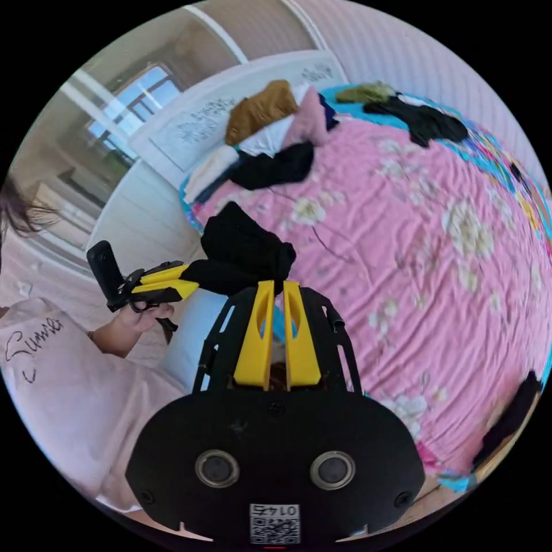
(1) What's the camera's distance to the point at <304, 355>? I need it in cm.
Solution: 6.8 cm
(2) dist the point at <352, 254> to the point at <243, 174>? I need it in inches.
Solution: 15.9 in
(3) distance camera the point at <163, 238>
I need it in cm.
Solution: 107.2 cm
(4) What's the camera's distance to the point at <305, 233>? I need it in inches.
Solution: 12.8 in
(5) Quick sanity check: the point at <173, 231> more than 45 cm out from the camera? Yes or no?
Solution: Yes
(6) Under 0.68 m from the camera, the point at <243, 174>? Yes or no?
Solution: Yes
